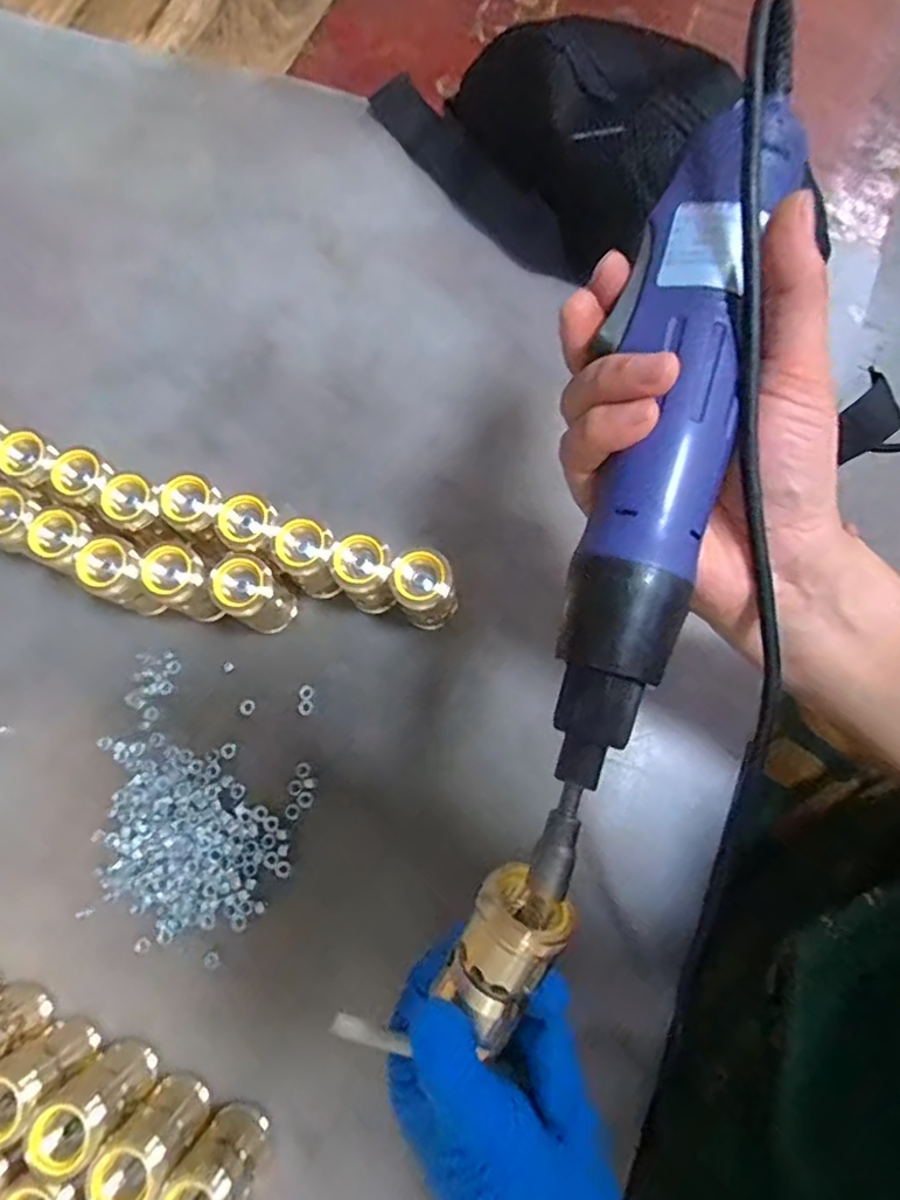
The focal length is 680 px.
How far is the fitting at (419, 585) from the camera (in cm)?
36.9
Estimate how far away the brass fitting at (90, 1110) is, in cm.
32.0
